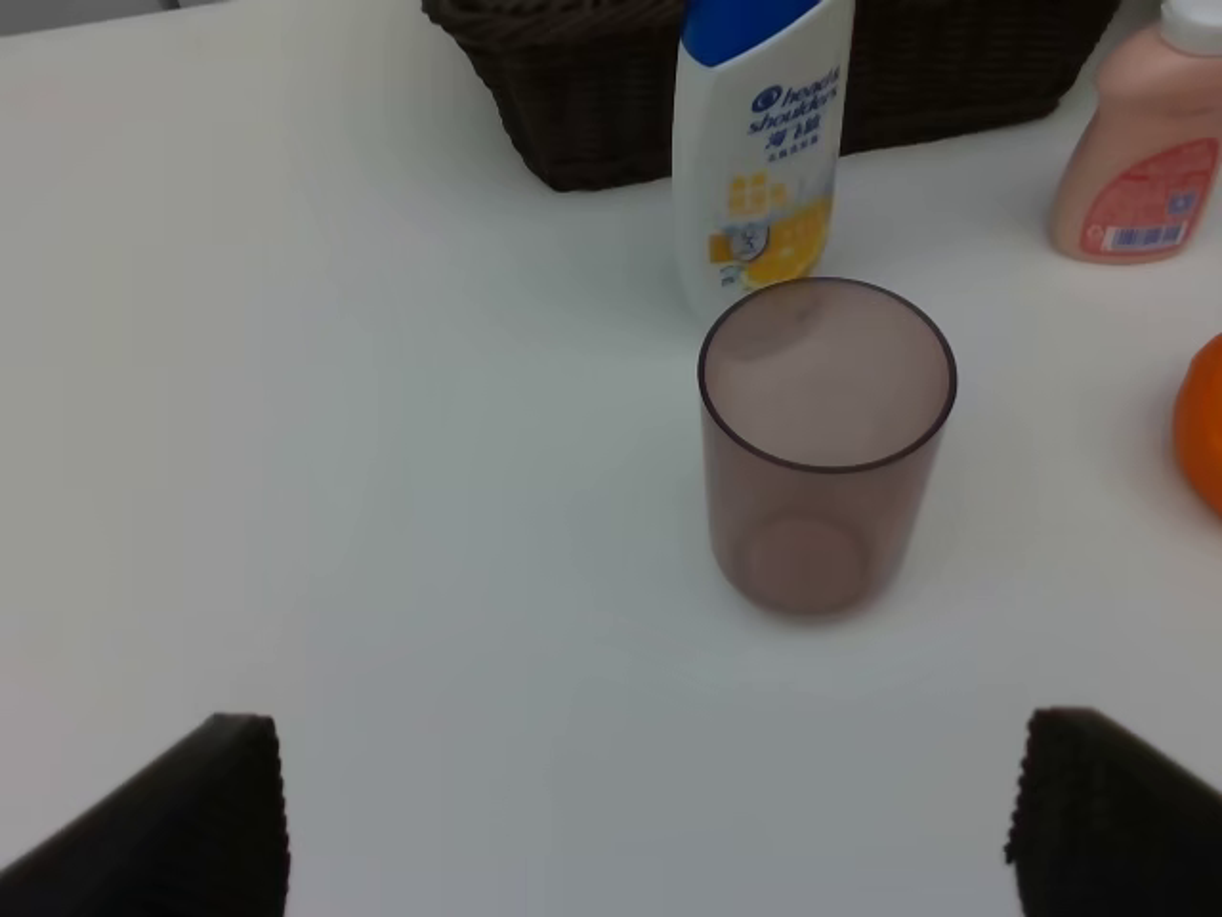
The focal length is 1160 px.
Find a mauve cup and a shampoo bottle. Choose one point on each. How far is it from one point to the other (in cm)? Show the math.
Mauve cup: at (827, 449), depth ≈ 36.8 cm
Shampoo bottle: at (764, 144), depth ≈ 36.7 cm
Gap in the image plane ≈ 9.8 cm
Depth gap = 36.8 − 36.7 = 0.1 cm
Distance = √(gap in the image plane² + depth gap²) = √(9.8² + 0.1²) = 9.8 cm
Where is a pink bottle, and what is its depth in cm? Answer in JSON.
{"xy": [1140, 155], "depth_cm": 43.3}
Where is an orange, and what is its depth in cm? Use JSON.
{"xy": [1203, 423], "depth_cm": 38.7}
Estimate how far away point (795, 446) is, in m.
0.369
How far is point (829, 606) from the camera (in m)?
0.374
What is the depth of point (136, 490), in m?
0.433
